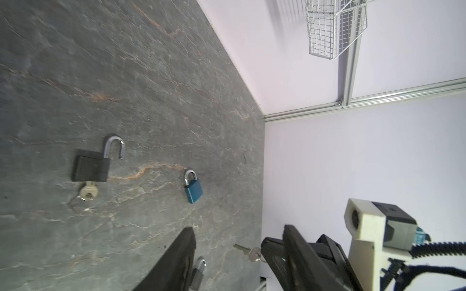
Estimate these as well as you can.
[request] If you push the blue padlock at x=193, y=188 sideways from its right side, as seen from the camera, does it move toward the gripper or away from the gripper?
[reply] away from the gripper
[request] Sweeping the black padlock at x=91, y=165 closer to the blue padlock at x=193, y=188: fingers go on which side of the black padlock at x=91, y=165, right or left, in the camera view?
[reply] left
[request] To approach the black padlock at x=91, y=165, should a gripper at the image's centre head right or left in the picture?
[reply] left
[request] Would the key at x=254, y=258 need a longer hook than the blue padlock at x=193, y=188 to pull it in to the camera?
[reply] no
